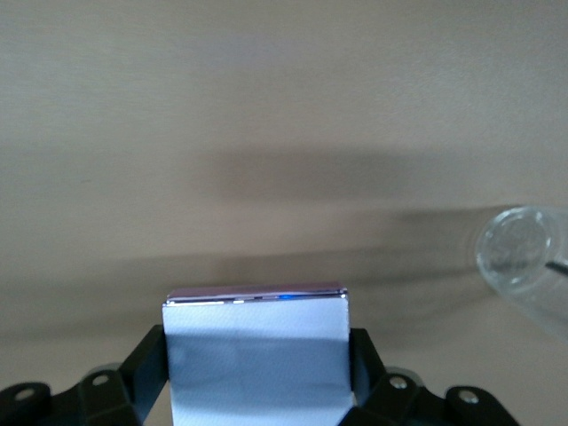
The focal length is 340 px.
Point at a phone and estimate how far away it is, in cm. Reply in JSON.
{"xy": [259, 354], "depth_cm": 13.7}
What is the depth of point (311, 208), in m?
0.211
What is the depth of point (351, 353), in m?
0.141
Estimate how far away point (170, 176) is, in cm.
19.5
